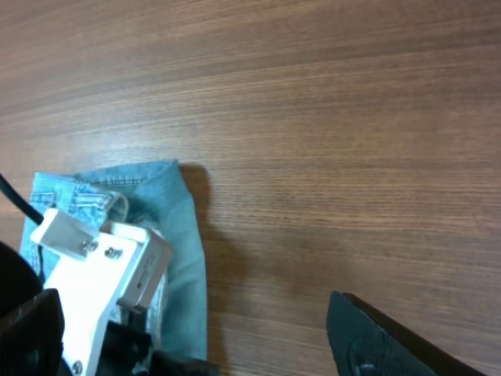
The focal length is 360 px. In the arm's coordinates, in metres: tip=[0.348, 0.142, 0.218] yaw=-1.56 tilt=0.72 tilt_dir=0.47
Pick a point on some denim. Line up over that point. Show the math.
Denim: at (136, 194)
Where the gripper would land: (299, 269)
Gap right in the image ≈ -0.149 m
Gap up in the image ≈ 0.070 m
Image right, in the arm's axes = (cos(yaw), sin(yaw)) = (cos(-1.56), sin(-1.56)) = (0.011, -1.000)
Image up, in the arm's axes = (-sin(yaw), cos(yaw)) = (1.000, 0.011)
Move = gap right · image right + gap up · image up = -0.149 · (0.011, -1.000) + 0.070 · (1.000, 0.011) = (0.068, 0.150) m
Goal = tip + move = (0.348, 0.142) + (0.068, 0.150) = (0.416, 0.292) m
Distance to move = √(0.068² + 0.150²) = 0.165 m
Lined up already (within 0.02 m)? 0.165 ≥ 0.02, so no
